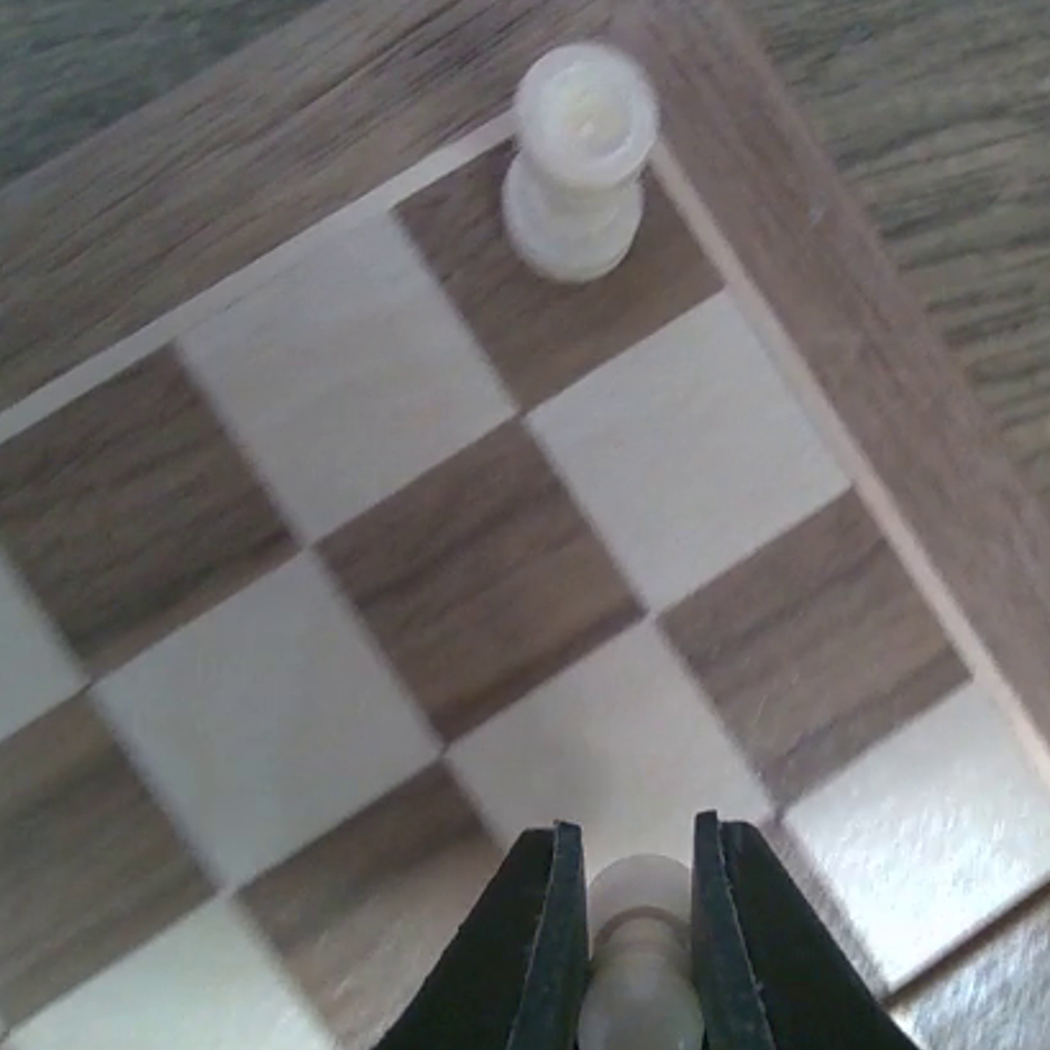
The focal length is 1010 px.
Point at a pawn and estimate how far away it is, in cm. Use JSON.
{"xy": [587, 111], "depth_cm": 9.5}
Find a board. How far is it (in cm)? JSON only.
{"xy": [280, 554], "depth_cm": 12.2}
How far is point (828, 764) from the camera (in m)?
0.128
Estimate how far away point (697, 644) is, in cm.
12.6
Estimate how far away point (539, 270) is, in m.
0.125
